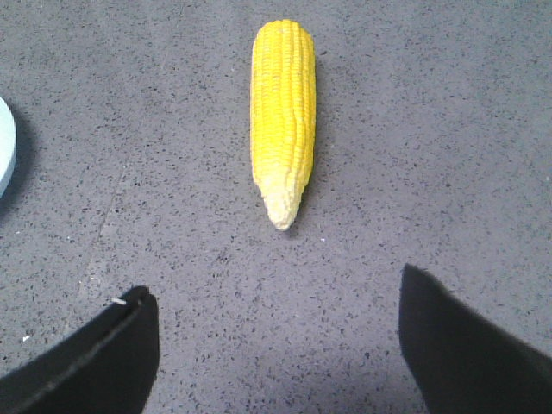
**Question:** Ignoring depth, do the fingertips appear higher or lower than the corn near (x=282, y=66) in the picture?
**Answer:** The fingertips are lower in the picture.

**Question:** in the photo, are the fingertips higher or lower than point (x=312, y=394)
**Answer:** The fingertips are higher in the photo.

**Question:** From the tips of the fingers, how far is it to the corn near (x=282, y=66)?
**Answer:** About 9.2 inches straight-line.

